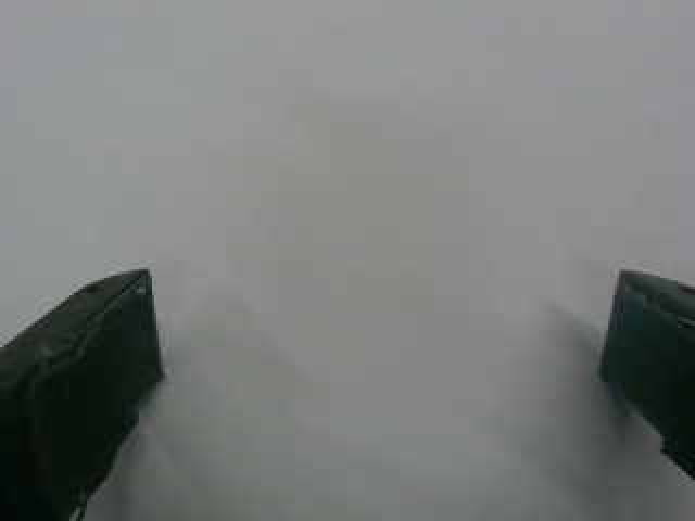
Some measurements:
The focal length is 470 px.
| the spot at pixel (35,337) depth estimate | 6.5 centimeters |
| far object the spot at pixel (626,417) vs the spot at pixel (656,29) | The spot at pixel (656,29) |
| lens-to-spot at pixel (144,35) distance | 14.6 centimeters |
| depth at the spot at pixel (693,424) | 7.0 centimeters |
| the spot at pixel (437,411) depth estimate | 10.8 centimeters |
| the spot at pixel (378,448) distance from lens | 10.5 centimeters |
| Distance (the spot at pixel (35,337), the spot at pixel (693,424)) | 9.6 centimeters |
